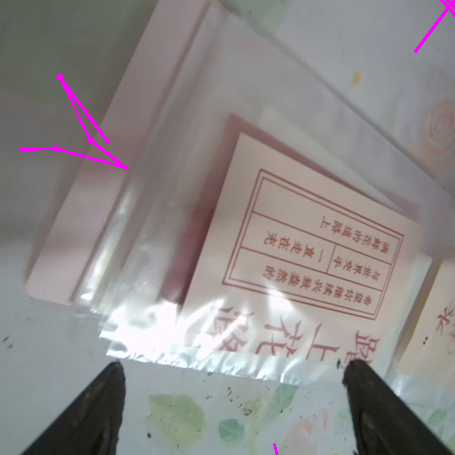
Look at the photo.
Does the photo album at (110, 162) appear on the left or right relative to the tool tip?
left
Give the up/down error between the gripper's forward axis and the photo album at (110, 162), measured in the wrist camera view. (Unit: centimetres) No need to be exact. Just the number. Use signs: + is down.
-5
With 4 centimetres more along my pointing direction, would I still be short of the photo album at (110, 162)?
Yes.
